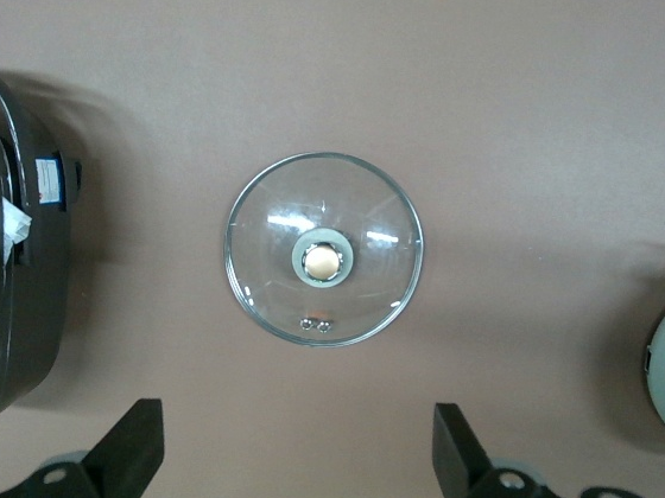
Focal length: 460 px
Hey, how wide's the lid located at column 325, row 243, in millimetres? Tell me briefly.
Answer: 242 millimetres
